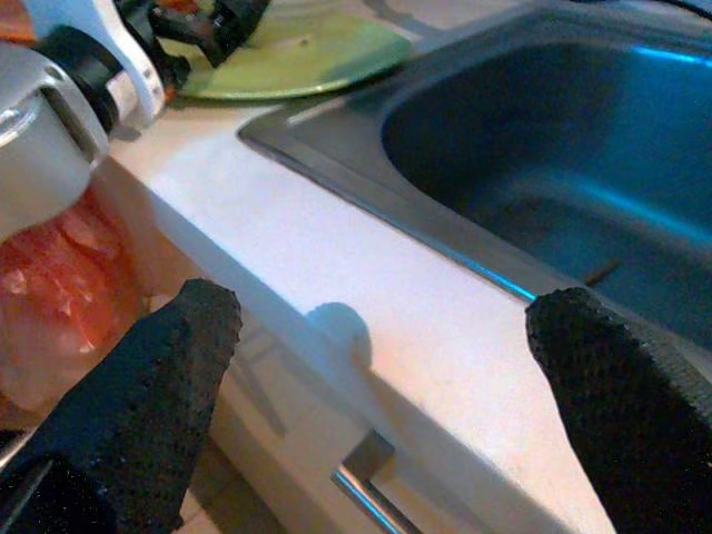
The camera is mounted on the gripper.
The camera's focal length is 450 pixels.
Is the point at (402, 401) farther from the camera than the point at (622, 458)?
yep
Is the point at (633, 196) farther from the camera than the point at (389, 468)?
yep
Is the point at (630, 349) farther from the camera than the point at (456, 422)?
nope
